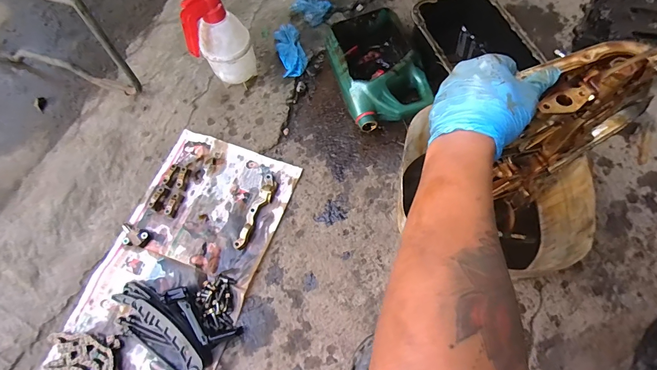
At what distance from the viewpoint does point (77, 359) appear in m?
0.658

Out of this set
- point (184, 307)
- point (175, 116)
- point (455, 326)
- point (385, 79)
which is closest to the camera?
point (455, 326)

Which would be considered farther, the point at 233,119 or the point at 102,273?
the point at 233,119

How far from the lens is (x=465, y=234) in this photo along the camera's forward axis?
8.63 inches

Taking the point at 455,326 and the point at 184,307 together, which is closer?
the point at 455,326

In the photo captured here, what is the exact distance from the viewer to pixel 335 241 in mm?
731

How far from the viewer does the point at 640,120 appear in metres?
0.767

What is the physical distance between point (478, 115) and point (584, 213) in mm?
399

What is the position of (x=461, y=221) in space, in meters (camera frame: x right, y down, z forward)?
(0.087, 0.024, 0.228)

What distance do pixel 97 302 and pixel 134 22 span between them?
0.789m

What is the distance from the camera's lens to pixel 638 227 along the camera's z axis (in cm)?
67.8

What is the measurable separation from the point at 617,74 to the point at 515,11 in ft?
2.396

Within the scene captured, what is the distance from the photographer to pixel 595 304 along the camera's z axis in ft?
2.054

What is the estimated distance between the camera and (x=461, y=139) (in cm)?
28.3

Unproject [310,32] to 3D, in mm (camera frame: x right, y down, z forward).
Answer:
(-50, -417, 952)

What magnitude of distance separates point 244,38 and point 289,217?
1.370 feet

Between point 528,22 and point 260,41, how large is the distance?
72.0 centimetres

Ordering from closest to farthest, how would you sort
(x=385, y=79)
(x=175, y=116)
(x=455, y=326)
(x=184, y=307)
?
(x=455, y=326) < (x=184, y=307) < (x=385, y=79) < (x=175, y=116)

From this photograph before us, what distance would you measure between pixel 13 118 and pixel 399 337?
3.619 ft

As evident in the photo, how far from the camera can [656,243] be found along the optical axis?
2.180 feet

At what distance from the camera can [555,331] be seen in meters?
0.618

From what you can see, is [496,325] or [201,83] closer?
[496,325]

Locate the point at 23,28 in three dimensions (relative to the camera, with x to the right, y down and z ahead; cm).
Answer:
(-86.2, -44.2, 98.4)
